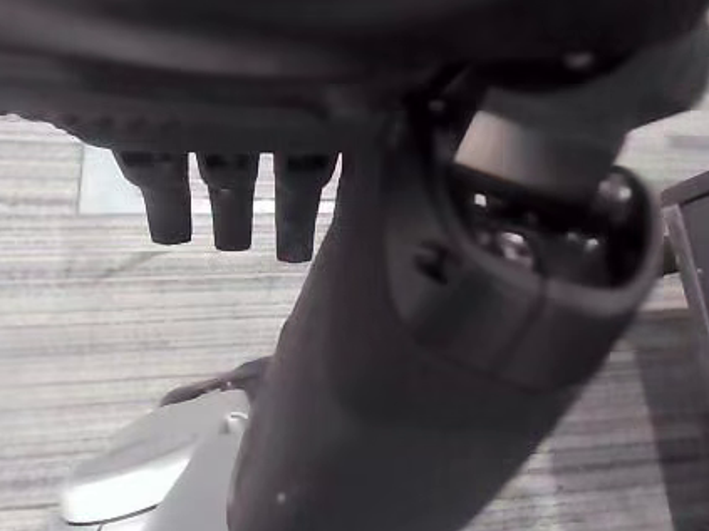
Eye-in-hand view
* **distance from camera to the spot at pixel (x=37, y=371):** 21.2 inches
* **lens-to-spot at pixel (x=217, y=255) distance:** 24.8 inches
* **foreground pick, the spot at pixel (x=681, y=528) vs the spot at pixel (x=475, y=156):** The spot at pixel (x=475, y=156)
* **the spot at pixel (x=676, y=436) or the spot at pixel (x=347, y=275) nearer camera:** The spot at pixel (x=347, y=275)
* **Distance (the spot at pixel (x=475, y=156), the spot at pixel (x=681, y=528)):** 34.4 inches
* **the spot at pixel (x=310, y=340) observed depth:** 3.4 inches
